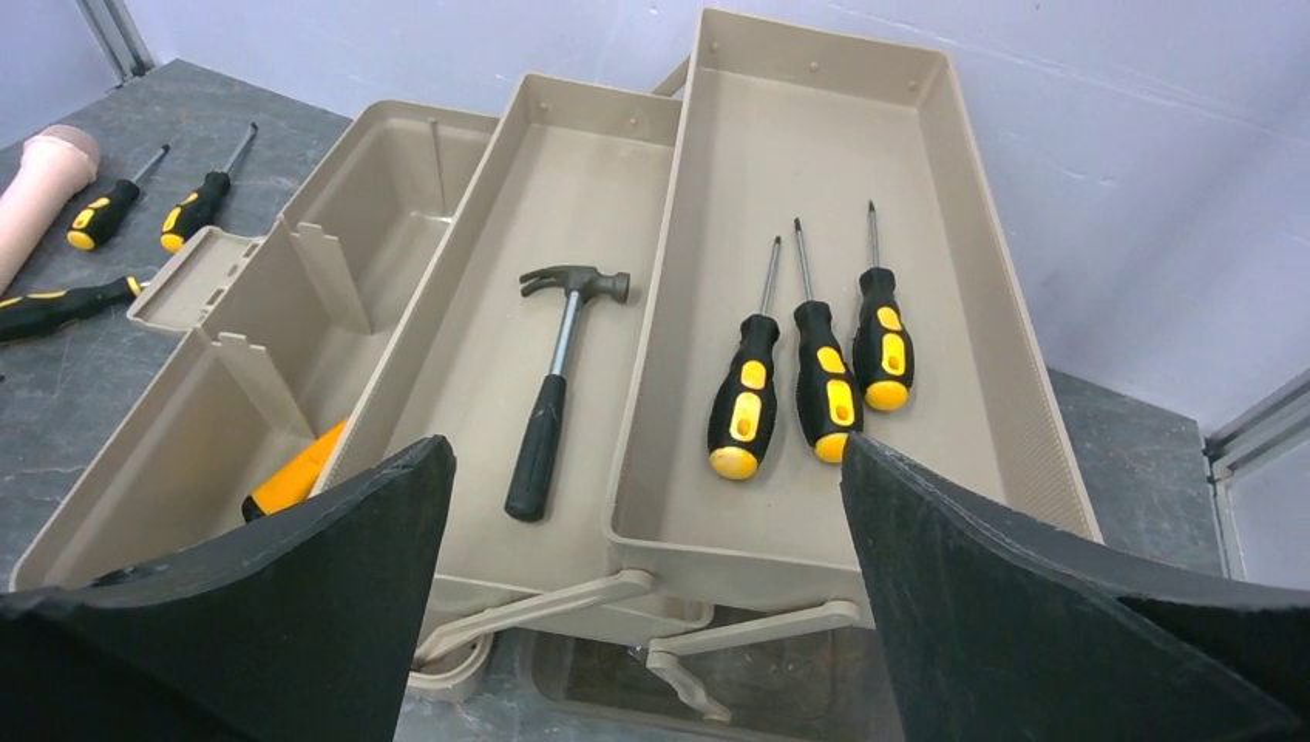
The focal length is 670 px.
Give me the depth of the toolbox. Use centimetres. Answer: The toolbox sits about 51.4cm away.
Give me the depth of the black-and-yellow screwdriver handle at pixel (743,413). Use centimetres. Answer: The black-and-yellow screwdriver handle at pixel (743,413) sits about 25.8cm away.
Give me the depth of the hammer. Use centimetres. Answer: The hammer sits about 39.5cm away.
